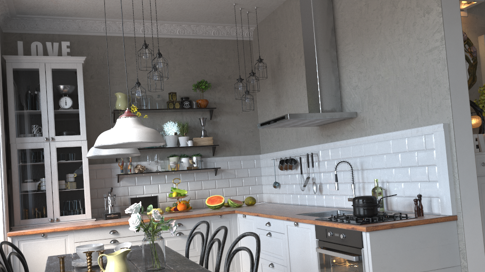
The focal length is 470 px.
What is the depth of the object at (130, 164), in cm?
584.9
